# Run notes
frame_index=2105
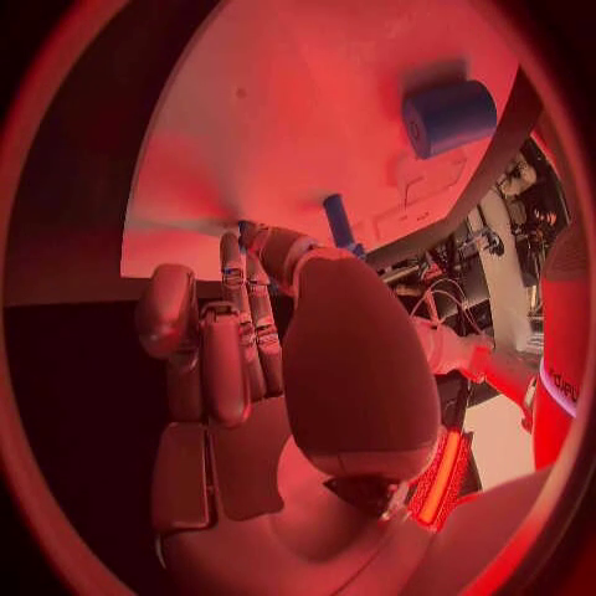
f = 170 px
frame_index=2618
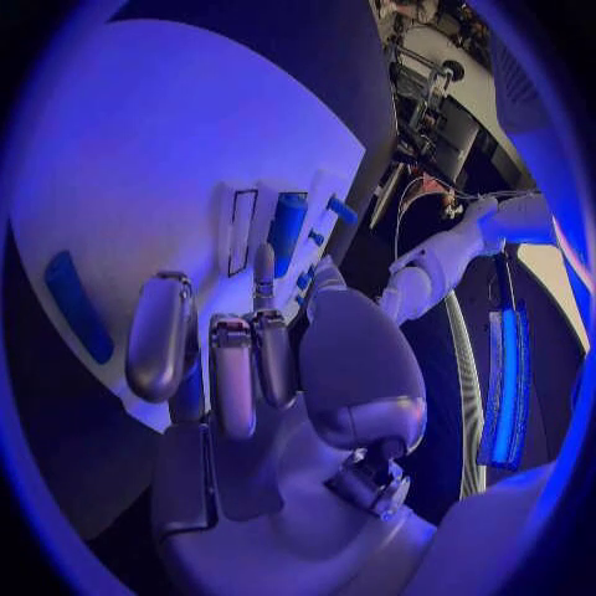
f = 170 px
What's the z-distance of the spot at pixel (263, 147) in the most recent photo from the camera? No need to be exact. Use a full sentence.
The camera is 96 mm from the spot at pixel (263, 147) in the most recent photo.
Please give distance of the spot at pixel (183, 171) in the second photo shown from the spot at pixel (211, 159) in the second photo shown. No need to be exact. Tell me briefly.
Roughly 17 mm in a straight line.
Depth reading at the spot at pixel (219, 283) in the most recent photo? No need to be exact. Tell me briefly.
It's roughly 135 mm from the lens.
